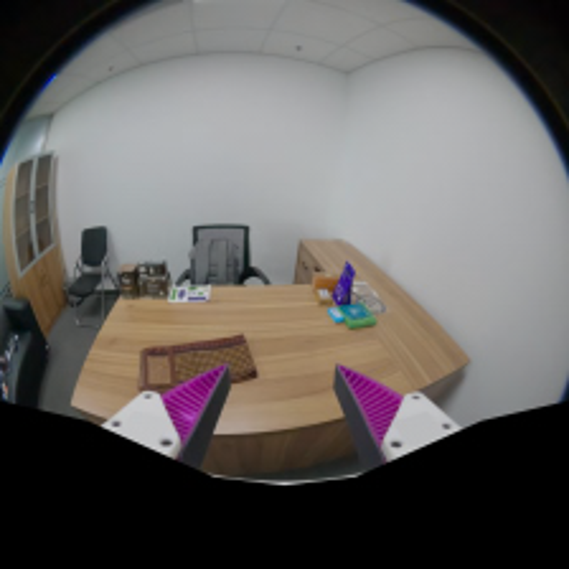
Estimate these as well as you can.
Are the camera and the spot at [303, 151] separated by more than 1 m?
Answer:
Yes.
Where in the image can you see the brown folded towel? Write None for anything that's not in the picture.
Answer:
[196, 359]
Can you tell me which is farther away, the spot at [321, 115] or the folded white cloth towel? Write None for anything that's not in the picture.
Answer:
None
